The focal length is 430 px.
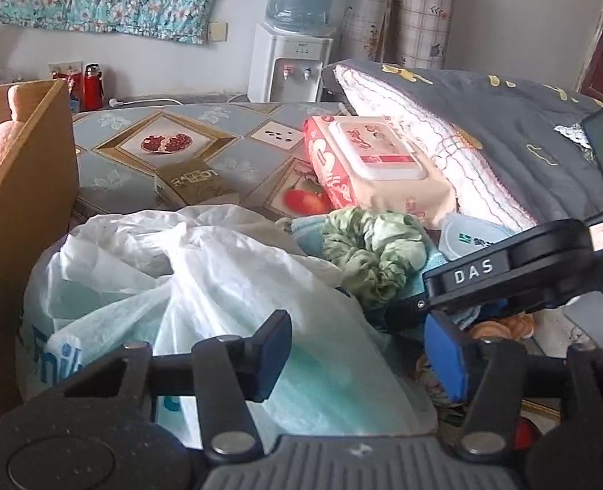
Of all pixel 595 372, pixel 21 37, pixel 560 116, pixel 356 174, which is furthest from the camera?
pixel 21 37

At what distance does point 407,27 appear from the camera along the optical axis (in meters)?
1.66

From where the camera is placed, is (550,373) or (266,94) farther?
(266,94)

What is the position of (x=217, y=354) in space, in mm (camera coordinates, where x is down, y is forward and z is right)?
(26, 96, -20)

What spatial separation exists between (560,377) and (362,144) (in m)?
0.36

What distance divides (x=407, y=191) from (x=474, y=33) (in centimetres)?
199.8

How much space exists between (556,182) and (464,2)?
1809 millimetres

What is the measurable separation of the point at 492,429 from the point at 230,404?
0.05m

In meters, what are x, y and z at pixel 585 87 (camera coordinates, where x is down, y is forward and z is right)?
(-1.052, 2.249, 1.884)

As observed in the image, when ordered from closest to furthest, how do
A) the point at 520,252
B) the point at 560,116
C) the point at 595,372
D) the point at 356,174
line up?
the point at 595,372, the point at 520,252, the point at 356,174, the point at 560,116

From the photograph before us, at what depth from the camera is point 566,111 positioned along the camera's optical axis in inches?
25.94

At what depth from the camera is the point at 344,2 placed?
1596 millimetres

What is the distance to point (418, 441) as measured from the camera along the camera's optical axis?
6.1 cm

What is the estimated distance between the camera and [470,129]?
18.65 inches

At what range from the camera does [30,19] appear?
1342mm

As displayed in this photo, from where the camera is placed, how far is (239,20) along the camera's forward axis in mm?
1647

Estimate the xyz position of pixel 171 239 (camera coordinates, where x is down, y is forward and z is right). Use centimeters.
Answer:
(-0.2, 20.2, -6.3)

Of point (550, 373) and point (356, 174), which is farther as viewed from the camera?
point (356, 174)

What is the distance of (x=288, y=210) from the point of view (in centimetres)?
40.6

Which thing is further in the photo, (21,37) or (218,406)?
(21,37)

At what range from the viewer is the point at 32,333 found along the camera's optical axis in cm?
19.4

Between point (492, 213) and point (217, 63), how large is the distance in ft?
5.59

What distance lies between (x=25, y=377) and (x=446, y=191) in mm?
374
